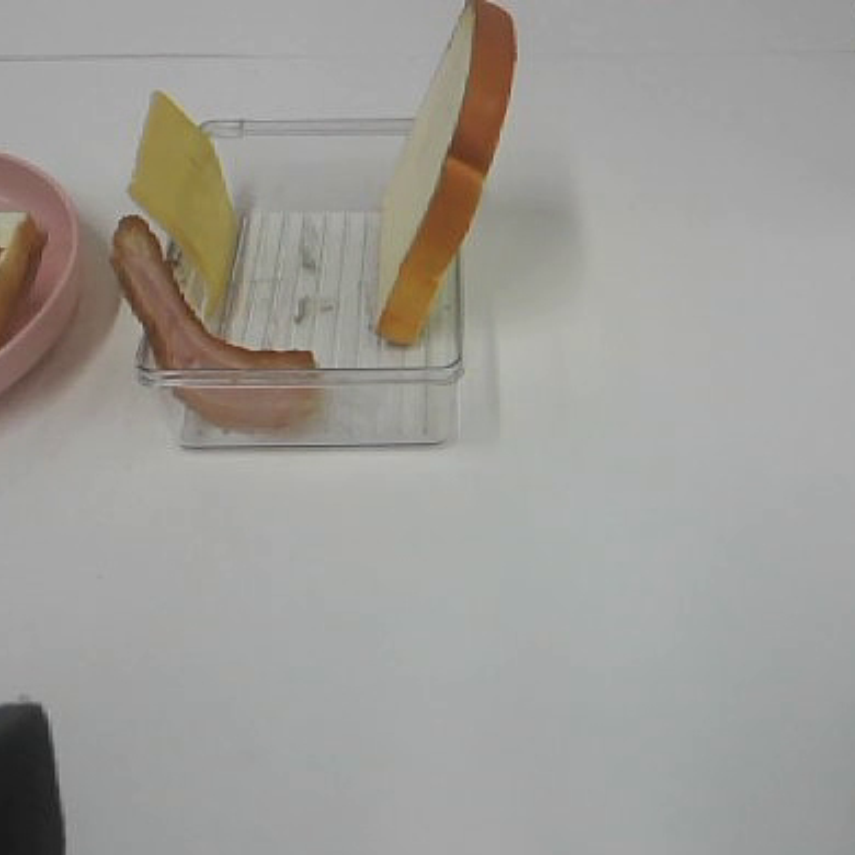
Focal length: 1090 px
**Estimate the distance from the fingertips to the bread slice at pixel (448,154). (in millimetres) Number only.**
357

